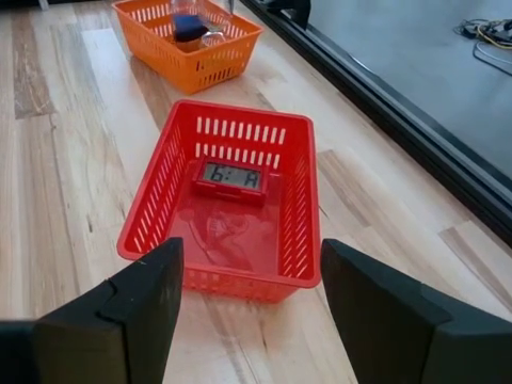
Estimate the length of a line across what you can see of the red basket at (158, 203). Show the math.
True span ≈ 11.3 cm
Edge pixels: (139, 188), (317, 213)
Span in the image = √((317 - 139)² + (213 - 188)²) = 180 px
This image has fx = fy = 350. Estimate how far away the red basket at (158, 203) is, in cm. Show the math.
Distance = focal length × true span / span in the image = 350 × 11.3 / 180 = 22.0 cm
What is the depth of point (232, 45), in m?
0.38
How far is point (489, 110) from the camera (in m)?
2.08
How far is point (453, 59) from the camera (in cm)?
251.0
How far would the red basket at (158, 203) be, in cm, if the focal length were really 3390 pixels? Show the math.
Distance = focal length × true span / span in the image = 3390 × 11.3 / 180 = 212.8 cm
